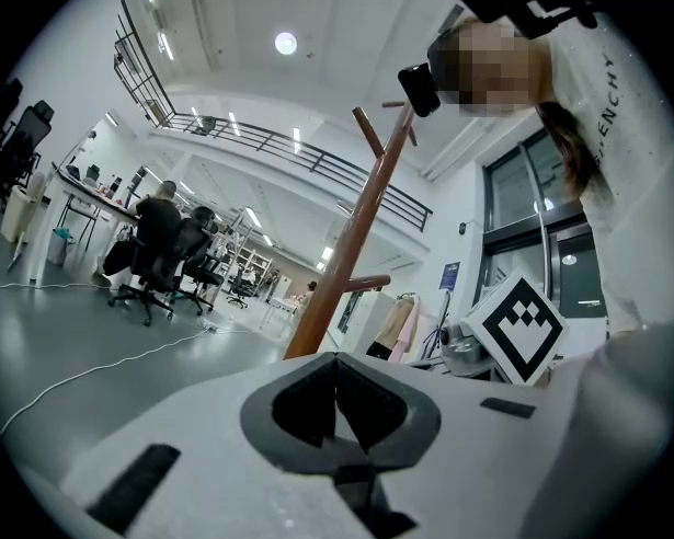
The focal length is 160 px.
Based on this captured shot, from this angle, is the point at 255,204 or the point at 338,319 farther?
the point at 338,319

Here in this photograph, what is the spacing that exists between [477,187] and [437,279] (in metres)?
1.944

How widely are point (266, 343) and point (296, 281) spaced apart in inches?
158.28

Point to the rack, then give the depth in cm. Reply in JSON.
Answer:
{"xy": [344, 256], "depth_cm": 18.4}

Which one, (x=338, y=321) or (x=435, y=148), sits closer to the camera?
(x=435, y=148)

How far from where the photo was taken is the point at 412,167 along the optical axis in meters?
3.820

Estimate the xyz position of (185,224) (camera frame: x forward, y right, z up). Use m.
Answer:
(1.130, -1.336, 0.411)

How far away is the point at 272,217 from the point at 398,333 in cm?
491.6

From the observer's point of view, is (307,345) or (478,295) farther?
(478,295)

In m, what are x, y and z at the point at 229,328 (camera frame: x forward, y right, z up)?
(2.189, -1.648, -0.900)

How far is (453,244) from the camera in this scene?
8.162 ft

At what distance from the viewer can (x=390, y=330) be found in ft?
7.054

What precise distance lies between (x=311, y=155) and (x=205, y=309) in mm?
3692

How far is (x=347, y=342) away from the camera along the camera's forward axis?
362.4 cm

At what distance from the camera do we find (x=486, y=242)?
206.3 centimetres

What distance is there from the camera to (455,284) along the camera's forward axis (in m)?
2.110

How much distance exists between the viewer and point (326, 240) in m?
4.917

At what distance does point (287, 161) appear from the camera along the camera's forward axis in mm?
3013
